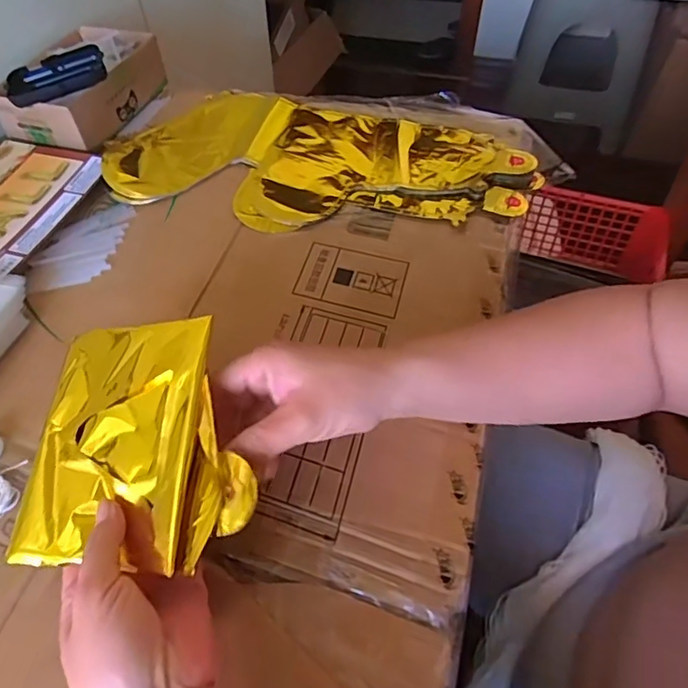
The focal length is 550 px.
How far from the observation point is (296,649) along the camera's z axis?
1.103ft

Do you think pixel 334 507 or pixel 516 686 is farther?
pixel 516 686

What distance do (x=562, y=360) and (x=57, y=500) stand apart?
0.325 meters

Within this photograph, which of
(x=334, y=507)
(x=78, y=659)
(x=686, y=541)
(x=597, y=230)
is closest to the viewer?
(x=78, y=659)

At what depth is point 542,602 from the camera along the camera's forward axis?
0.492 metres

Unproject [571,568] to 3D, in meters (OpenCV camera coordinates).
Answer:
(0.170, 0.167, 0.482)

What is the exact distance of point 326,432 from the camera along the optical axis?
32.6 centimetres

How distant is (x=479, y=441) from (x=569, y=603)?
0.505 feet

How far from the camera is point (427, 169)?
0.570m

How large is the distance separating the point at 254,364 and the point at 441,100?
527 millimetres

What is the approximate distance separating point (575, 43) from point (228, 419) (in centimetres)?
202.9

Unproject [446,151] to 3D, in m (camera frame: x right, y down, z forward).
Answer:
(0.107, -0.214, 0.589)

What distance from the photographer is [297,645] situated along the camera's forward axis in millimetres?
337

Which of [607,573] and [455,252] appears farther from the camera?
[455,252]

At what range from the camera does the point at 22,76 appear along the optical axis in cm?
54.3

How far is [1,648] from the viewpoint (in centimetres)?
32.2

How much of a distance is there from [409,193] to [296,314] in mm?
192

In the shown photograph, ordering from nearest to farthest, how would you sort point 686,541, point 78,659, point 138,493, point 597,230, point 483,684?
point 78,659 → point 138,493 → point 686,541 → point 483,684 → point 597,230

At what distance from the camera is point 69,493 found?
12.73 inches

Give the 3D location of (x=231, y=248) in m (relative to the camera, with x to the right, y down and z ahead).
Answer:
(-0.108, -0.092, 0.495)

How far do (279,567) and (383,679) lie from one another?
80 millimetres

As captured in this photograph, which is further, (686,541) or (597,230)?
(597,230)

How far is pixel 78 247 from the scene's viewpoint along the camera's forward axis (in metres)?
0.504
